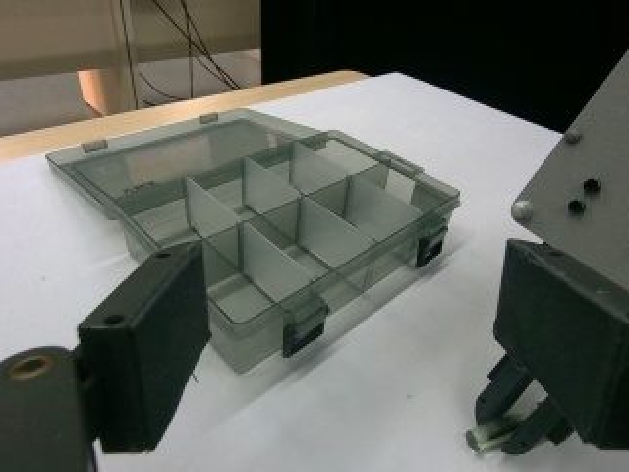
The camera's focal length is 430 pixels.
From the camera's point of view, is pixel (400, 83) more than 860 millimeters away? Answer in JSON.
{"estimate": false}

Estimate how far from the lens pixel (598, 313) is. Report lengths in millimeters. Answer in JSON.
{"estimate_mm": 69}

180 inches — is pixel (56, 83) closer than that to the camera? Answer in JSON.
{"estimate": true}

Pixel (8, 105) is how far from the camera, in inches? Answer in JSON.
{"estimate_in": 80.0}

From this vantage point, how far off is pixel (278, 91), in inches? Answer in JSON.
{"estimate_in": 24.0}

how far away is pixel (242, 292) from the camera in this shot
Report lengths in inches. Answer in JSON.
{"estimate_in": 10.4}

